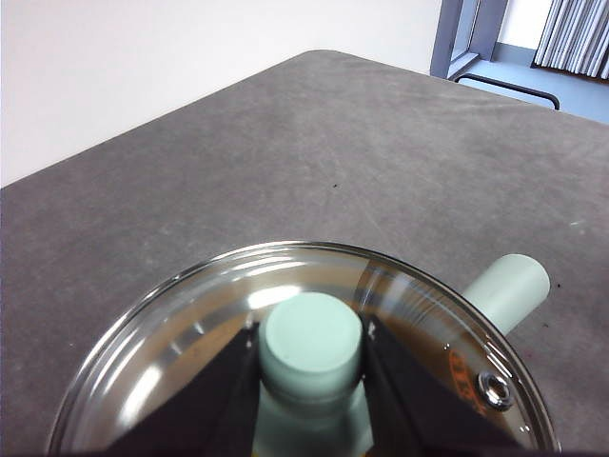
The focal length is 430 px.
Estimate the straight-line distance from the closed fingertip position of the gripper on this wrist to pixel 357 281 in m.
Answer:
0.059

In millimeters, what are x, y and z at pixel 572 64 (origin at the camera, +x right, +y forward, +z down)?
(1662, 2765, -1051)

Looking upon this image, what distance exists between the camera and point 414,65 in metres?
1.277

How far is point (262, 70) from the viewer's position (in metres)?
0.748

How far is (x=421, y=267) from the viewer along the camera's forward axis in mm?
403

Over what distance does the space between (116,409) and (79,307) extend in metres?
0.246

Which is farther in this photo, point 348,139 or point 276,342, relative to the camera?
point 348,139

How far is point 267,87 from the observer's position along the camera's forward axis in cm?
69.8

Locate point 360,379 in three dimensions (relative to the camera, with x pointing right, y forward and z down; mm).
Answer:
(12, 103, 36)

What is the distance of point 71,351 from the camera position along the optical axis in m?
0.327

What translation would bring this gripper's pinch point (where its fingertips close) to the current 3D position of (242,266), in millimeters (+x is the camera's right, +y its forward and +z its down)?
(-30, 57, -14)

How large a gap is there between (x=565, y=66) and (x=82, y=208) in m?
3.175

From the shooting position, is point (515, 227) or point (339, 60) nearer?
point (515, 227)

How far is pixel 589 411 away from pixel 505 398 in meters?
0.214

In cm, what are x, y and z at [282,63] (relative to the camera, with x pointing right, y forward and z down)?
(-5.3, 77.9, -29.8)

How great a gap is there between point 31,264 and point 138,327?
302 mm

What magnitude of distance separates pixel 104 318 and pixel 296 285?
0.240 metres

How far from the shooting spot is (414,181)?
508mm

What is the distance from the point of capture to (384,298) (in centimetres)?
17.3

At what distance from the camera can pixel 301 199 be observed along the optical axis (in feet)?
1.570

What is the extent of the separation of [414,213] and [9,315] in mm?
382

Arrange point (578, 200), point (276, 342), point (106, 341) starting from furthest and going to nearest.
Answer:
1. point (578, 200)
2. point (106, 341)
3. point (276, 342)

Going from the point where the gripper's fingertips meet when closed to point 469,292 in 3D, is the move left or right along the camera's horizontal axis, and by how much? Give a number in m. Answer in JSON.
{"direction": "right", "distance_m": 0.083}

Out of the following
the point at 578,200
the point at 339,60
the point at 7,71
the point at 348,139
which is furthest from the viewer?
the point at 339,60

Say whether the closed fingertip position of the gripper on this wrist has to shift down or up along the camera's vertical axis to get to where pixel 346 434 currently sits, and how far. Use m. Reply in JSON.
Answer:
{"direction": "down", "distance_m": 0.025}

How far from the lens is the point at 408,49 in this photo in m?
1.203

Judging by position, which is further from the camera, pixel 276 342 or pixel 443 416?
pixel 276 342
